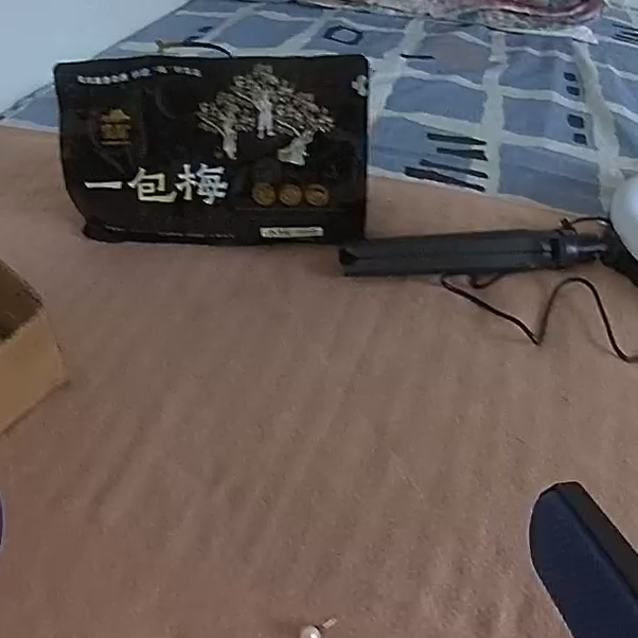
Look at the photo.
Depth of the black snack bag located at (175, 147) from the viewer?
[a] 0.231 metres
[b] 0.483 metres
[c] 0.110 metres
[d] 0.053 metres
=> [b]
